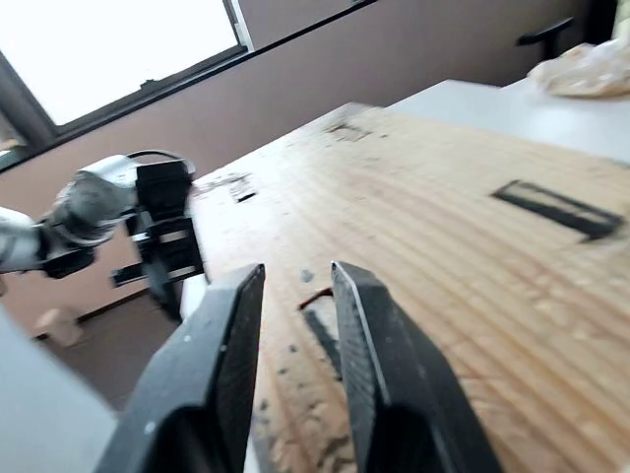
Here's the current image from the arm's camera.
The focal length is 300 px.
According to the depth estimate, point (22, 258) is 0.348 m from the camera.
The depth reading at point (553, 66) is 0.561 m.
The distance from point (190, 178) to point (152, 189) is 0.037 m.
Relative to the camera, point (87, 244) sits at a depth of 0.366 m.
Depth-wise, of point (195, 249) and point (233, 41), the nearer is point (195, 249).
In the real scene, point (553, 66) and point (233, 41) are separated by 1.133 m, point to point.
